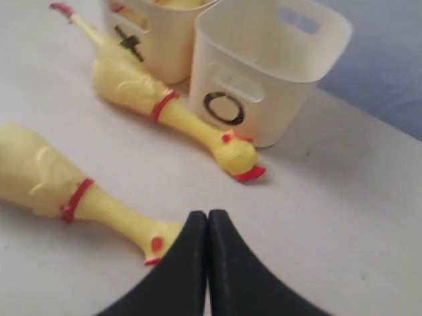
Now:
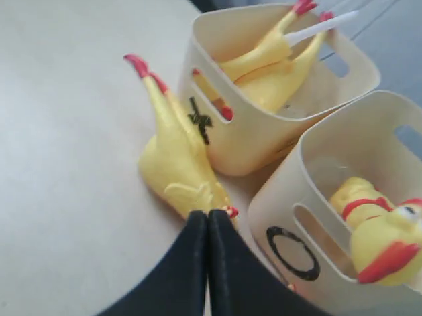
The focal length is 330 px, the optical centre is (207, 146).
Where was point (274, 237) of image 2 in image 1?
[209, 104]
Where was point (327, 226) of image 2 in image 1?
[231, 66]
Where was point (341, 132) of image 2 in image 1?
[243, 29]
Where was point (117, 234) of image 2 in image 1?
[92, 137]
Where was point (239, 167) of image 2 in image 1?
[172, 72]
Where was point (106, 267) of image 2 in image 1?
[91, 157]
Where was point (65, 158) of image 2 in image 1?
[31, 99]
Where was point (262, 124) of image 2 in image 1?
[172, 19]
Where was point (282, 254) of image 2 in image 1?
[219, 114]
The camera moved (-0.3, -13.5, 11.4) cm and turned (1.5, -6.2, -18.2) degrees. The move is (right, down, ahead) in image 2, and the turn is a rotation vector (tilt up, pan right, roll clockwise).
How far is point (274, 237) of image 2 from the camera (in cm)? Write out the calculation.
In image 1: (209, 104)
Lens distortion: small
Without the rotation = (209, 104) rotated by (-1.5, 6.2, 18.2) degrees = (256, 121)
Disparity in y = 121 - 237 = -116 px
Pixels from centre = 121 - 146 = -25 px
Depth = (focal length * move down - pixels from centre * move ahead) / disparity = (330 * (-13.5) - (-25) * 11.4) / (-116) = (-4455 - (-285)) / (-116) = -4170 / (-116) = 35.9 cm
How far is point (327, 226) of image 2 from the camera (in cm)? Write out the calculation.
In image 1: (231, 66)
Lens distortion: small
Without the rotation = (231, 66) rotated by (-1.5, 6.2, 18.2) degrees = (289, 91)
Disparity in y = 91 - 226 = -135 px
Pixels from centre = 91 - 146 = -55 px
Depth = (focal length * move down - pixels from centre * move ahead) / disparity = (330 * (-13.5) - (-55) * 11.4) / (-135) = (-4455 - (-627)) / (-135) = -3828 / (-135) = 28.4 cm
